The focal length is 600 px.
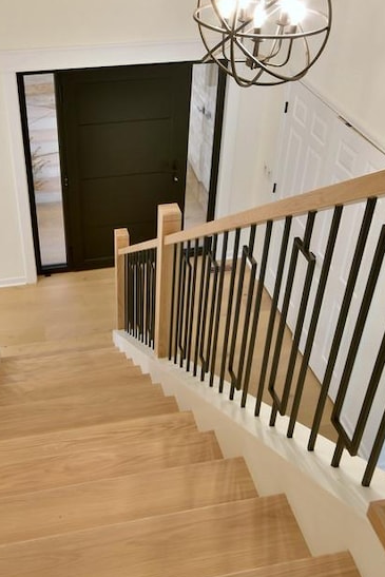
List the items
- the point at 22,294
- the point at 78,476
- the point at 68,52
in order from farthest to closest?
the point at 22,294 > the point at 68,52 > the point at 78,476

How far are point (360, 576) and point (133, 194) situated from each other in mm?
4135

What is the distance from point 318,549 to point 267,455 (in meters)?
0.33

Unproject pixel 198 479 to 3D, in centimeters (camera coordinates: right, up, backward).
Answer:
(1, -61, -207)

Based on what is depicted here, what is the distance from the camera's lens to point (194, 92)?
244 inches

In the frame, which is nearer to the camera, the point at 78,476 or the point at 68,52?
the point at 78,476

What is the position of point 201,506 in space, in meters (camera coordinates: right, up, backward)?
(0.02, -0.65, -1.96)

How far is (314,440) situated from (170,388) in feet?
4.91

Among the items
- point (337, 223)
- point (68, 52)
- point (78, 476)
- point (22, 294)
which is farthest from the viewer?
point (22, 294)

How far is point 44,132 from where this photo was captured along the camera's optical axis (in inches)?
279

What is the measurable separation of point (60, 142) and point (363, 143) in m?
2.43

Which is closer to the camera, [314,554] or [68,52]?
[314,554]

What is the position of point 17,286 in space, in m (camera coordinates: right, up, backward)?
(-1.52, 0.02, -5.18)

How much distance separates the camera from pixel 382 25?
3.08 metres

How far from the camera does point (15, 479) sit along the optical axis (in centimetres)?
224

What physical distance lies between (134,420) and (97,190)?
2.91 m

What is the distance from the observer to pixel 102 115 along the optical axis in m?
4.65

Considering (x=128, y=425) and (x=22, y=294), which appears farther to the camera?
(x=22, y=294)

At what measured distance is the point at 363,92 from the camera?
337 cm

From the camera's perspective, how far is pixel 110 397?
3.11 meters

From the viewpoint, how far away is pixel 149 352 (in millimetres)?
3551

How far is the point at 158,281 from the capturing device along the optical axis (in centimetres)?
300

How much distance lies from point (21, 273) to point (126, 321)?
1253mm
